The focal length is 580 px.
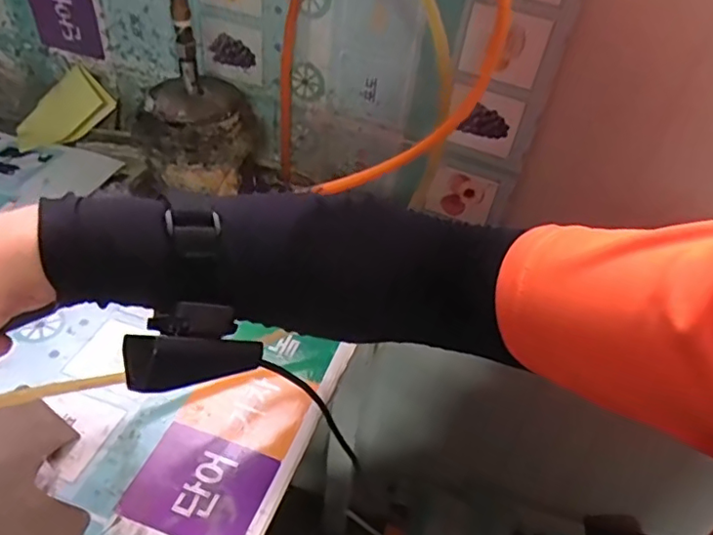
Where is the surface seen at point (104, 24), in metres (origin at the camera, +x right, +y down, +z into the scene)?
(-0.268, -0.257, 0.614)

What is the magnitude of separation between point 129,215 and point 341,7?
1.060 feet

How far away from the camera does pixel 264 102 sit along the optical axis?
600 mm

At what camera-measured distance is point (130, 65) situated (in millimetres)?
632

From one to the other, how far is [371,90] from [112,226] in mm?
334

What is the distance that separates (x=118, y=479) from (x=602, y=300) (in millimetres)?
319

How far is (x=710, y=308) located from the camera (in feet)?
0.76

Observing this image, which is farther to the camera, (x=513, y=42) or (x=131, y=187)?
(x=131, y=187)

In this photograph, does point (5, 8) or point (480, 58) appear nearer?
point (480, 58)

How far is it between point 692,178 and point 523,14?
0.810 feet

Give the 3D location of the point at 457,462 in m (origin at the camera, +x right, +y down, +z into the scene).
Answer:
(0.148, 0.285, 0.846)

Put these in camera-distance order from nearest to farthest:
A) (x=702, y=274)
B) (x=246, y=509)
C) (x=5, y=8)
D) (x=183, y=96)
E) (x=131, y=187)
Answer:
(x=702, y=274), (x=246, y=509), (x=183, y=96), (x=131, y=187), (x=5, y=8)

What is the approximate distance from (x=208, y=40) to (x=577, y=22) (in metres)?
0.35

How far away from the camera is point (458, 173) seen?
1.849 ft

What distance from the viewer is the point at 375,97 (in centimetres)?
55.1

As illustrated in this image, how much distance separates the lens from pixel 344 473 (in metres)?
0.86

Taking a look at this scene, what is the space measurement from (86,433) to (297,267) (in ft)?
0.70

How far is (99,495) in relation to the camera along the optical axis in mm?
374

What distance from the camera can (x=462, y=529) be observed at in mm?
991

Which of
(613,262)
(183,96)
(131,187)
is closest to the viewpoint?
(613,262)

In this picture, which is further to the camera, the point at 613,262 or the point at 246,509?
the point at 246,509

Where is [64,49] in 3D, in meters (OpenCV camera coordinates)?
(-0.325, -0.243, 0.645)

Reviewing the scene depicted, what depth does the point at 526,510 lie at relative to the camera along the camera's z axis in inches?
33.67
